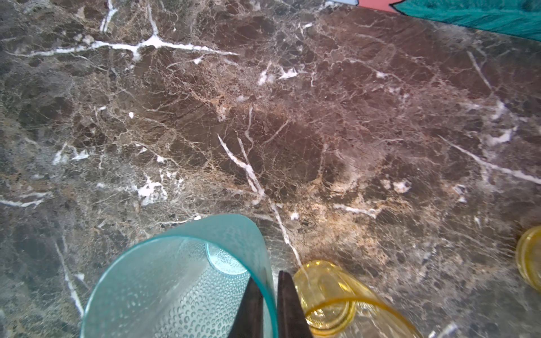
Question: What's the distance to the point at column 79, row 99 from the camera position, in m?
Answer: Around 0.222 metres.

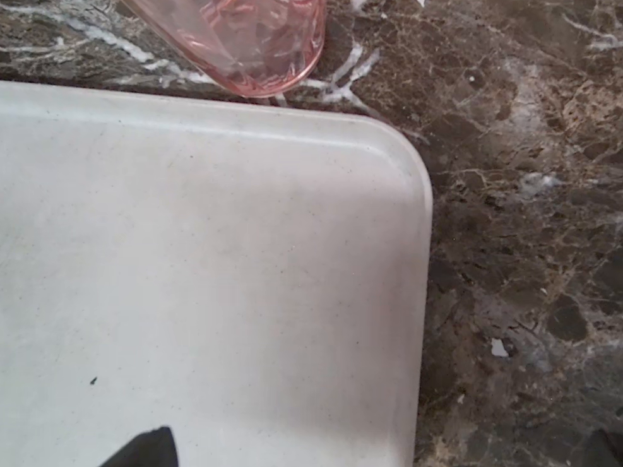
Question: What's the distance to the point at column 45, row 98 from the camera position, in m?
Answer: Around 0.213 metres.

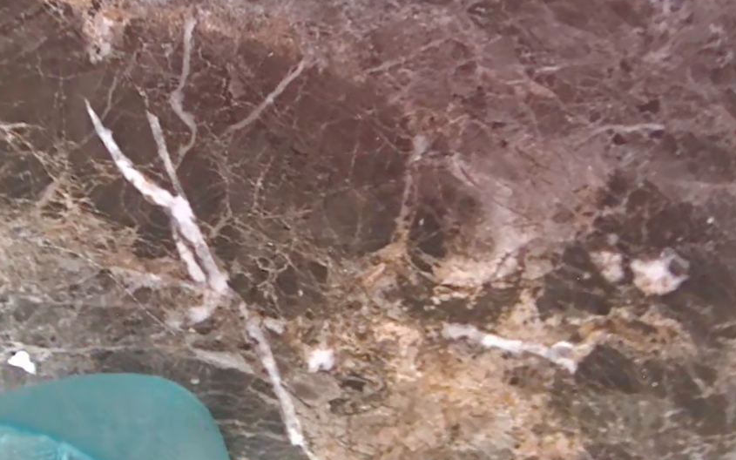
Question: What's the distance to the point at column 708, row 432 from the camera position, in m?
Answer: Around 0.215 metres.

